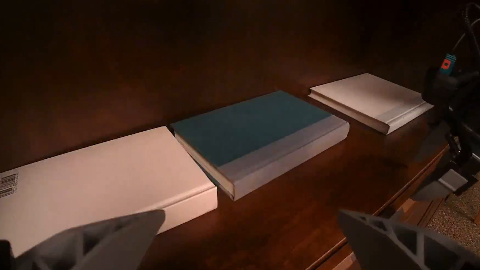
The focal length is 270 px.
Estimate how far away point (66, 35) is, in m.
0.271
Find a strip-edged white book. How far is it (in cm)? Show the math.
Position in the image: (371, 101)
Endpoints: (325, 83), (415, 118)
Size in the image = sqrt((415 - 325)**2 + (118 - 83)**2) = 97 px
True size ~ 20.6 cm
Distance from the camera = focal length * true size / size in the image = 270 * 20.6 / 97 = 57.3 cm
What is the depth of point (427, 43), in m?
0.563
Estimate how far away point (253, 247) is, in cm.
27.0
